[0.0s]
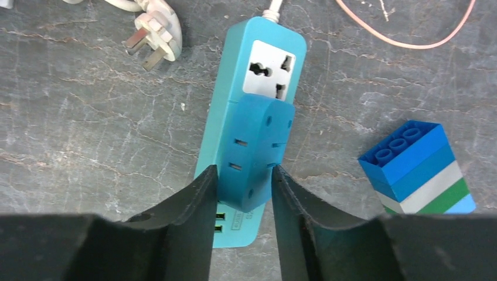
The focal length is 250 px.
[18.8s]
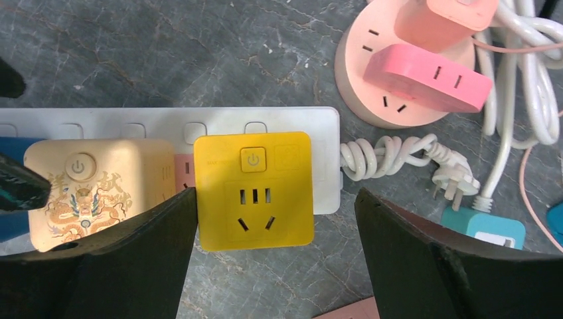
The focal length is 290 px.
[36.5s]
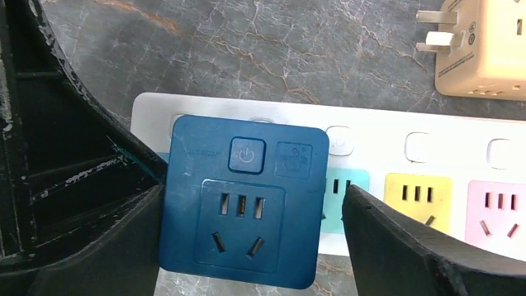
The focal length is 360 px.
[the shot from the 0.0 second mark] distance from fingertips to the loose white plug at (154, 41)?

0.103 meters

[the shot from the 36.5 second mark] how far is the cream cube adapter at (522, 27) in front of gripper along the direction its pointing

0.061 meters

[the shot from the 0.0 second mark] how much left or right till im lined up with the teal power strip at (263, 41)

Right 0.011 meters

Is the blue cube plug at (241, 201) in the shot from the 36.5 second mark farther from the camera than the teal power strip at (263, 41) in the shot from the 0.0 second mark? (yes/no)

No

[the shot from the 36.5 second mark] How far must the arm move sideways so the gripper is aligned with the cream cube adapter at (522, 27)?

Right 0.118 meters

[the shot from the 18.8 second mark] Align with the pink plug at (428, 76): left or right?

Right

